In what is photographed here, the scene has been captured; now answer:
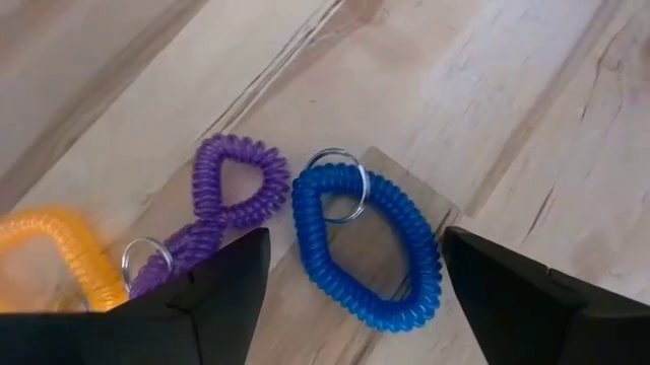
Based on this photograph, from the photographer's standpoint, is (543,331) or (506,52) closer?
(543,331)

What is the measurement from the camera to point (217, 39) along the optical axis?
0.424 feet

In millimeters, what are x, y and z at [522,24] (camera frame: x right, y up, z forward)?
(75, 62, 128)

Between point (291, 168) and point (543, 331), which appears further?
point (291, 168)

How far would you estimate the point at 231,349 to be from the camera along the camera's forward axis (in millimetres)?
74

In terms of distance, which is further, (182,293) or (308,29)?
(308,29)

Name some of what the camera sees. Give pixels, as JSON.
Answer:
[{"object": "purple ring", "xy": [229, 193]}, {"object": "blue coiled ring", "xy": [366, 248]}, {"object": "orange ring", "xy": [51, 254]}]

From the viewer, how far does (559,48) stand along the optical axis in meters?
0.12

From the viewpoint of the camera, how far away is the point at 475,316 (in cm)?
8.9

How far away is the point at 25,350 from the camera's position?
0.116 ft

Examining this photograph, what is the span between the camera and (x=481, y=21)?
12.8 cm

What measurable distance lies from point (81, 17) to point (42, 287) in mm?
105

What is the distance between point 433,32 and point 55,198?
0.15 meters

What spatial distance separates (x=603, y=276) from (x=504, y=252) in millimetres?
55

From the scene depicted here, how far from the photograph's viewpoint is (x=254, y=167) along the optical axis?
0.384ft

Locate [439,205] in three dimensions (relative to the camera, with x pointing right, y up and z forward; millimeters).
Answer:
(38, -7, 115)

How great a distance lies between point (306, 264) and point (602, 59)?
0.14 metres

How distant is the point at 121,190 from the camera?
118 millimetres
